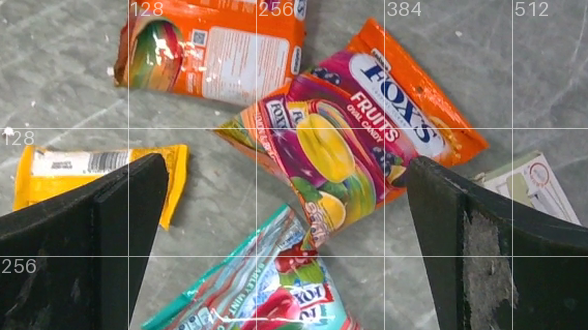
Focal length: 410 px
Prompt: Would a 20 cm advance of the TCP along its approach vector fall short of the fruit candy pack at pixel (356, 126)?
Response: no

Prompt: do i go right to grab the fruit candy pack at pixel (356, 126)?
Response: yes

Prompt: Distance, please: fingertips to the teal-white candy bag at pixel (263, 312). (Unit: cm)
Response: 18.0 cm

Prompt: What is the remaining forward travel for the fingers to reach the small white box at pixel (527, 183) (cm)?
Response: 6.7 cm

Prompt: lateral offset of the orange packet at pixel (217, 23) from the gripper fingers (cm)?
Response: left 6.3 cm

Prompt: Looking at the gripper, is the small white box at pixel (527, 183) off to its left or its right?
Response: right

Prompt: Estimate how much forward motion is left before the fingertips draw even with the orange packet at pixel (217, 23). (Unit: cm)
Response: 17.2 cm

